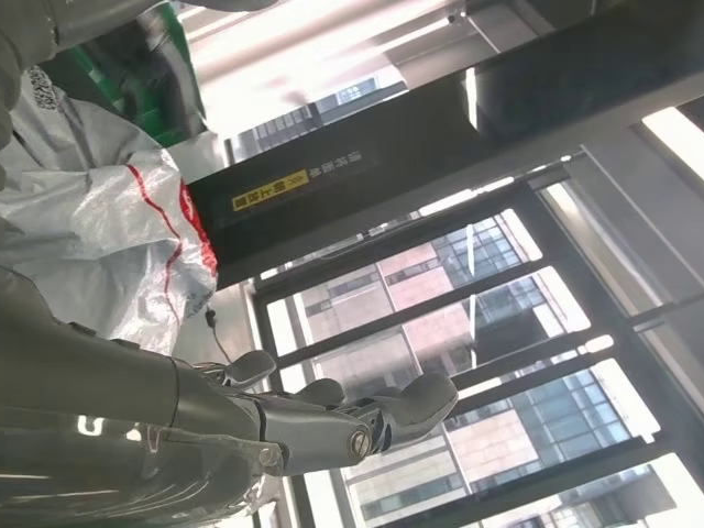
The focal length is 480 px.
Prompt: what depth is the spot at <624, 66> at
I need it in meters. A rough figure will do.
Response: 0.53 meters

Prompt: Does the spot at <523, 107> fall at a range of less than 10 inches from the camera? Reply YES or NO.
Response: NO

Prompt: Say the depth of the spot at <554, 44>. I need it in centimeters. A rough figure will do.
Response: 57 centimeters

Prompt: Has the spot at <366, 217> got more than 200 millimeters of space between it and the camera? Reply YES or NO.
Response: YES

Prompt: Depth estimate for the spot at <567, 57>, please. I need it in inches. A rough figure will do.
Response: 22 inches

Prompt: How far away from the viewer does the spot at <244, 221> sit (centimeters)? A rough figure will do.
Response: 53 centimeters

